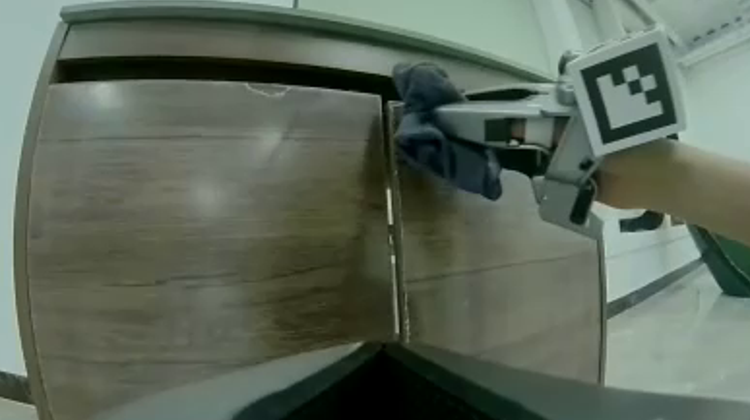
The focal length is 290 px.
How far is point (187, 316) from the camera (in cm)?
21.7
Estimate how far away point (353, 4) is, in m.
1.142
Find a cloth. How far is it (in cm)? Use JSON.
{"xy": [473, 169], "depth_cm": 25.1}
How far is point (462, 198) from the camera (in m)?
0.328
